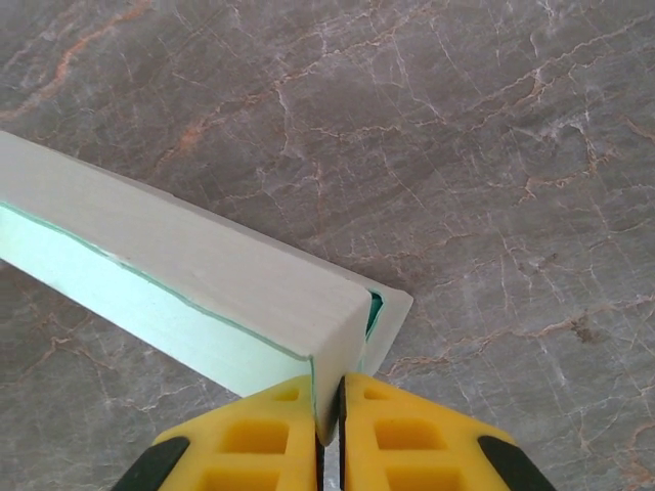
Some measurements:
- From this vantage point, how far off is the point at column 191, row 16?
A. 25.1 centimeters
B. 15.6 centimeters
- A
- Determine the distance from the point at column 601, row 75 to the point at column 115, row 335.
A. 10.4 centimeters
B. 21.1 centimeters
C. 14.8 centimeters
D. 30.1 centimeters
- D
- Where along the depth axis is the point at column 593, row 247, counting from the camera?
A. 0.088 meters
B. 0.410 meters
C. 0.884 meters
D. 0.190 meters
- D
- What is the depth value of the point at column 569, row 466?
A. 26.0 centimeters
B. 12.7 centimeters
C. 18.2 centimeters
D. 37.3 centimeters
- C
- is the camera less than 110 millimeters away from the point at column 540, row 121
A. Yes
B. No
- B
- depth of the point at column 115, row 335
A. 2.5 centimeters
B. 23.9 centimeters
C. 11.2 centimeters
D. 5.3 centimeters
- B
